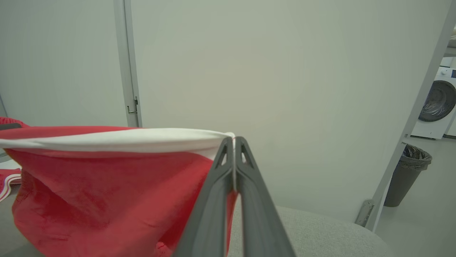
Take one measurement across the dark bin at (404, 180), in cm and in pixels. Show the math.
Physical size ≈ 34.8 cm
Edges: (393, 206), (420, 148)
Size in the image = √((420 − 393)² + (206 − 148)²) = 64 px
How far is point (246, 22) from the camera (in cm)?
52.4
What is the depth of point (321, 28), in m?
0.48
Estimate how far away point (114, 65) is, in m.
0.66
